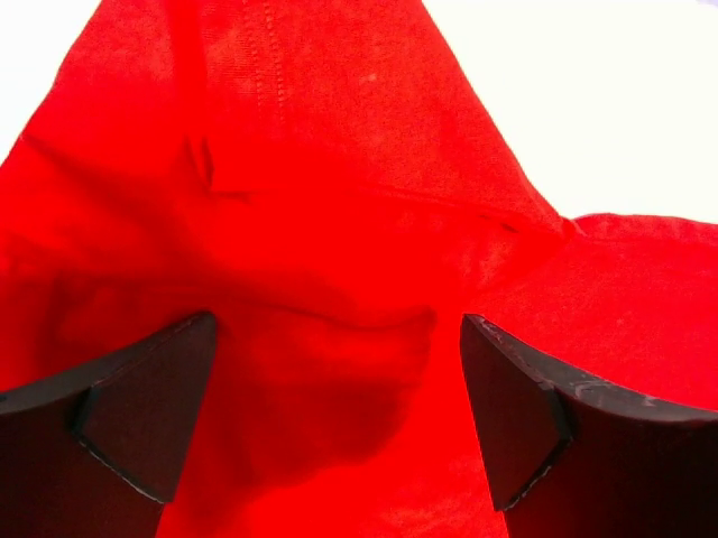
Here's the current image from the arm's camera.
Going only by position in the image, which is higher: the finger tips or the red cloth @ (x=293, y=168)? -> The red cloth @ (x=293, y=168) is higher in the image.
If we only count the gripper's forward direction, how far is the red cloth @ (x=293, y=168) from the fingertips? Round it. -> It's 3 centimetres.
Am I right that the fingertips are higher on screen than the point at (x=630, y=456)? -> Yes.
